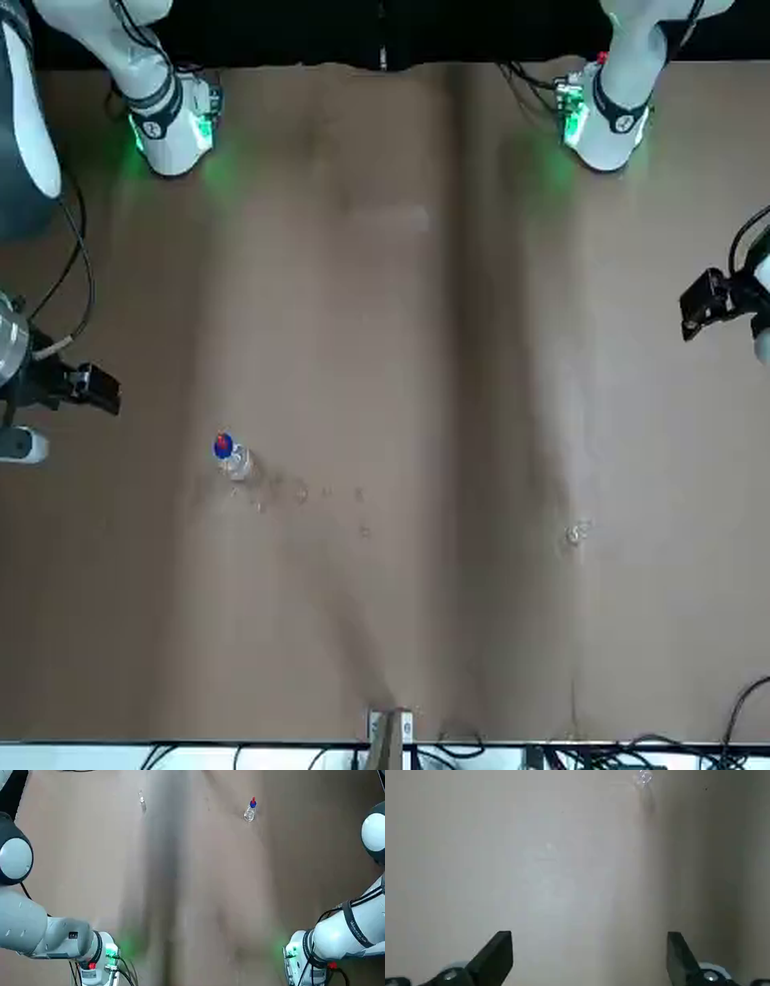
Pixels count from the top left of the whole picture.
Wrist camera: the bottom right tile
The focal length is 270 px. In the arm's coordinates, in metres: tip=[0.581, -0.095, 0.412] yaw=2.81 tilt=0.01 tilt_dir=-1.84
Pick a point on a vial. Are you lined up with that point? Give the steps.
Vial: at (643, 777)
Going straight down, the gripper lands at: (605, 849)
Gap right in the image ≈ 0.080 m
Gap up in the image ≈ 0.150 m
Image right, in the arm's axes = (cos(yaw), sin(yaw)) = (cos(2.81), sin(2.81)) = (-0.946, 0.326)
Image up, in the arm's axes = (-sin(yaw), cos(yaw)) = (-0.326, -0.946)
Move = gap right × image right + gap up × image up = 0.080 × (-0.946, 0.326) + 0.150 × (-0.326, -0.946) = (-0.125, -0.116) m
New position = tip + move = (0.581, -0.095) + (-0.125, -0.116) = (0.456, -0.211) m
Distance to move = √((-0.125)² + (-0.116)²) = 0.171 m
Lined up (within 0.02 m)? 0.171 ≥ 0.02, so no
